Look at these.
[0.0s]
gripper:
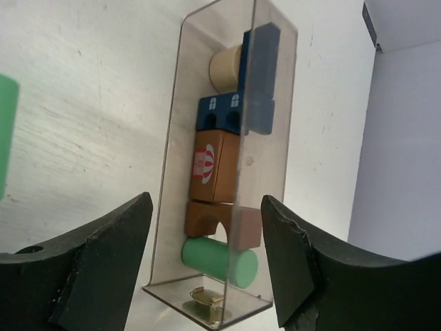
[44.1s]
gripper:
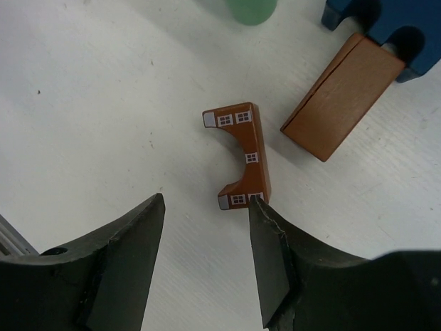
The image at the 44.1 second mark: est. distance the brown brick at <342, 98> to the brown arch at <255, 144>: 5.0 cm
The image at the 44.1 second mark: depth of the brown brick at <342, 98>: 14.1 cm
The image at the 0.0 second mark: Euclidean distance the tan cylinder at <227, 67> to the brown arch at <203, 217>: 13.3 cm
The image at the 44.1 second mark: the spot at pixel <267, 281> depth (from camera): 9.7 cm
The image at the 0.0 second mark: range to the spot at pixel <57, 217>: 17.1 cm
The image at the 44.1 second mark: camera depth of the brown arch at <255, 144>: 15.6 cm
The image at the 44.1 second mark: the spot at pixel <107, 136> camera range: 21.3 cm
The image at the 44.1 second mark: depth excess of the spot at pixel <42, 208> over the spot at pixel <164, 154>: 3.8 cm
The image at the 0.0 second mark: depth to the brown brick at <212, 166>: 23.0 cm
